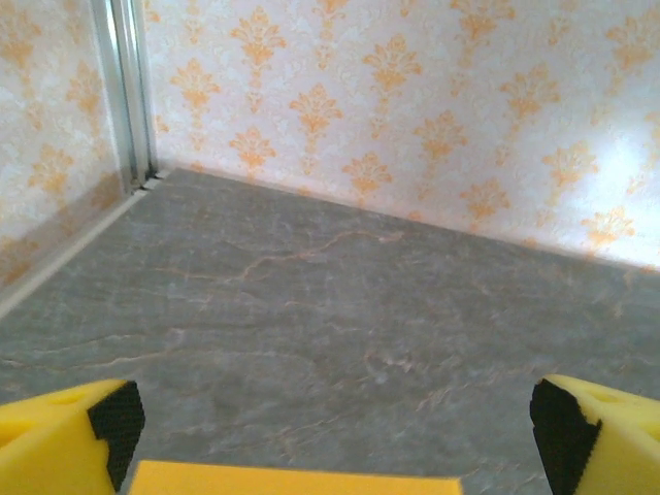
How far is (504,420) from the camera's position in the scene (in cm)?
28.6

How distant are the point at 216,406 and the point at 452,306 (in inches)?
8.85

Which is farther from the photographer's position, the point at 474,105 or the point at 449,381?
the point at 474,105

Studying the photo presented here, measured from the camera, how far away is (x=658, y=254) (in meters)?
0.469

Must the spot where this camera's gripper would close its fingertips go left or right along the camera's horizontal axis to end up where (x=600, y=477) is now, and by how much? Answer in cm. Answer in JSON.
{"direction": "right", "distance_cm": 4.6}

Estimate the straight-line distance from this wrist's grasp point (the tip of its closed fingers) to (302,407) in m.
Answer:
0.194

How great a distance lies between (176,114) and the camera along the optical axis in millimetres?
491

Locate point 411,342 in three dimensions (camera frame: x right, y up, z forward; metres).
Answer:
(0.071, -0.078, 0.333)

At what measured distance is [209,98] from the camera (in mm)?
472

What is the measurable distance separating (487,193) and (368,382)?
284mm

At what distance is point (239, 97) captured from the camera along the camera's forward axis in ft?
1.523

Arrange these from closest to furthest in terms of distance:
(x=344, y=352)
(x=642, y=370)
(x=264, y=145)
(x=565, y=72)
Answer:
(x=344, y=352), (x=642, y=370), (x=565, y=72), (x=264, y=145)

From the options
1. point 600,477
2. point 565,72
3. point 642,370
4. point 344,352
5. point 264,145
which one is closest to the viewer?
point 600,477

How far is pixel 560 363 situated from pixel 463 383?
97mm

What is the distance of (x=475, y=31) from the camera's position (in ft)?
1.259

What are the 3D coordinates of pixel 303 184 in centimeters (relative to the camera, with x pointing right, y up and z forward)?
(-2.7, 8.1, 50.8)

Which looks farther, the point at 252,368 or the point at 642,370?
the point at 642,370

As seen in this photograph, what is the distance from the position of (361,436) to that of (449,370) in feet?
0.309

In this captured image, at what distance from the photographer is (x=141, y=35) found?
440mm

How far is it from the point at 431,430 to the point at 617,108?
0.361 meters

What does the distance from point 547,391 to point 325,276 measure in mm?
303

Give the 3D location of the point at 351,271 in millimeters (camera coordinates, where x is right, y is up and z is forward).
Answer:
(25, -23, 396)

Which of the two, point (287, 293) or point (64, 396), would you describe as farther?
point (287, 293)

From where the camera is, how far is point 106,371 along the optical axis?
10.78 inches

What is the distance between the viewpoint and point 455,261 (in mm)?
435

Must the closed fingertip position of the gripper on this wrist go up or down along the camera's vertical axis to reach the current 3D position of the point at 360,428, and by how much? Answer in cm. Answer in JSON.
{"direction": "down", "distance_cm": 8.4}

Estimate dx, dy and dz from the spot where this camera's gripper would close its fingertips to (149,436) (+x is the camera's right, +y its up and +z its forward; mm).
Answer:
(-108, -79, 149)
